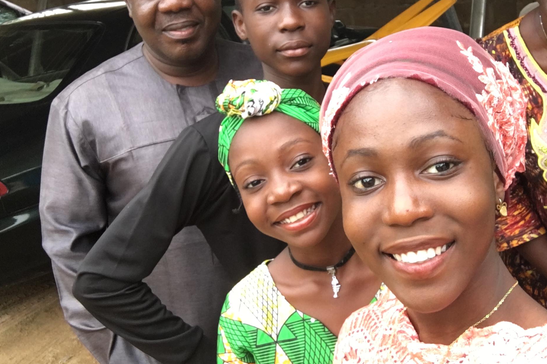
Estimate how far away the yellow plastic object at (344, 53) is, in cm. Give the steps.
Edges: (325, 54), (374, 41)
True size ~ 29.8 cm
Size in the image = sqrt((374 - 325)**2 + (54 - 41)**2) = 51 px
Focal length ~ 620 px
Depth = focal length * true size / size in the image = 620 * 29.8 / 51 = 362.3 cm
